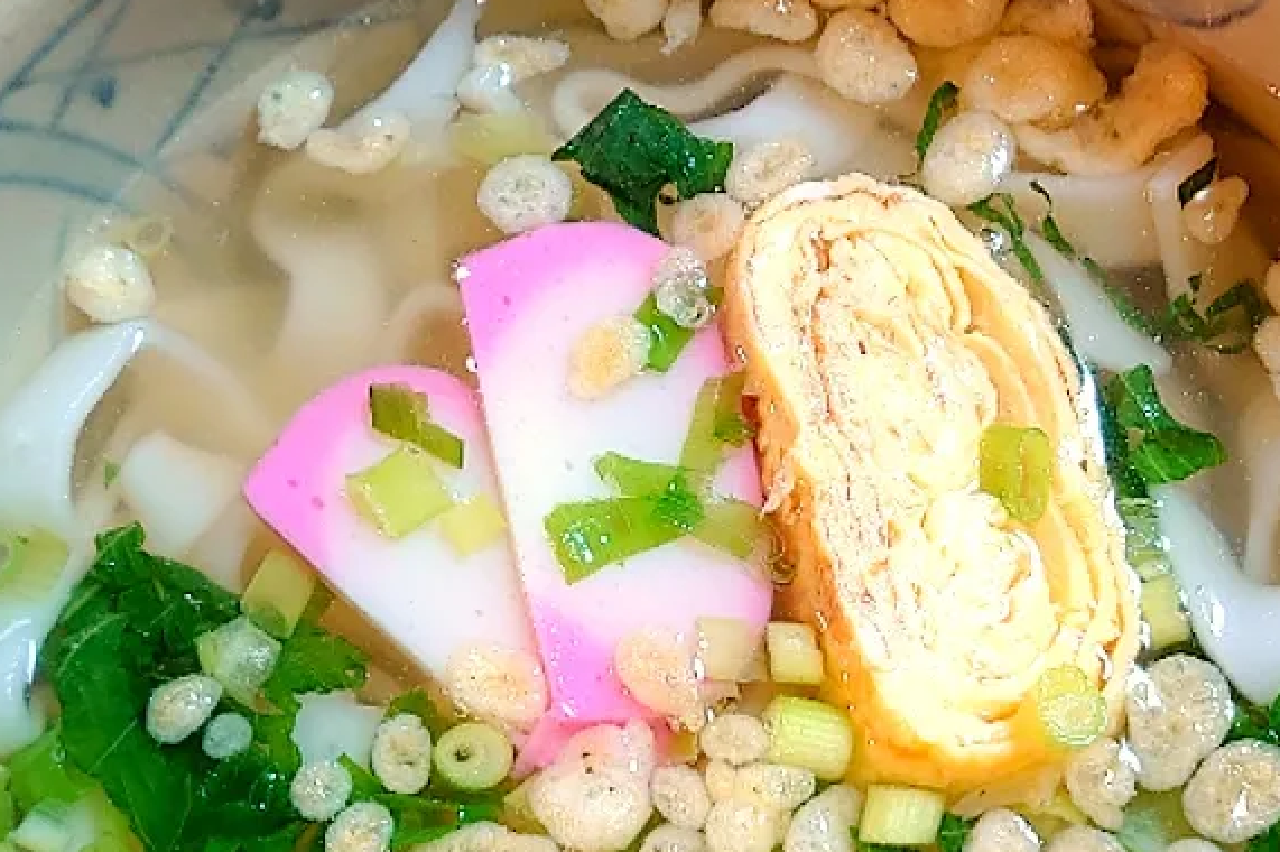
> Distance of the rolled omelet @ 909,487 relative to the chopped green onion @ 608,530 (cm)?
Estimated: 2.7cm.
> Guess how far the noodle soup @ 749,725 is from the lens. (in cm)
Estimated at 30.8cm.
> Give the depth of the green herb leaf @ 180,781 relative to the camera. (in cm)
Approximately 30.8cm.
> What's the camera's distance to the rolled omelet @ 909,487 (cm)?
31.1cm from the camera.
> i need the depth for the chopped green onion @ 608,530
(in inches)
It's about 12.3in away.
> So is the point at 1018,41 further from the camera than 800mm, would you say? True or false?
False
